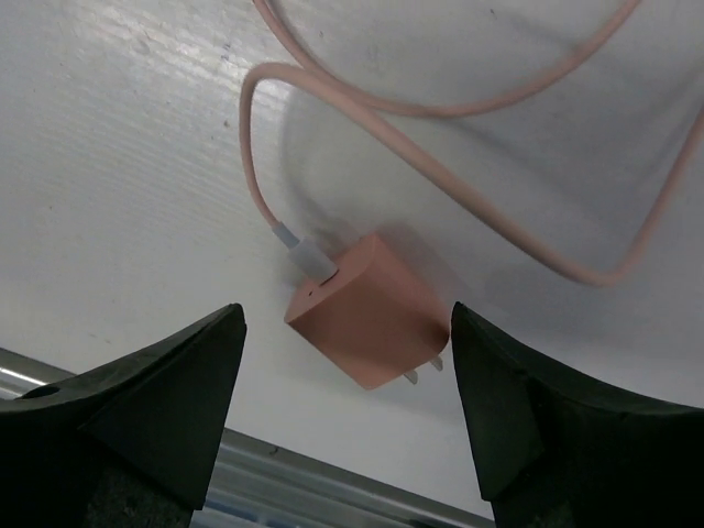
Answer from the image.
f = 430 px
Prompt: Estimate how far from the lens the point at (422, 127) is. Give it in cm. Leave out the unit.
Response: 13.3

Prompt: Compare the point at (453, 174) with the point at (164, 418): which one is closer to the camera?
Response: point at (164, 418)

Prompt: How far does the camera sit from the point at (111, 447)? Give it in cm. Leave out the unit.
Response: 7.2

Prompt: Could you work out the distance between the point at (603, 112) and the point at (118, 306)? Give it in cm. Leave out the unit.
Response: 19.9

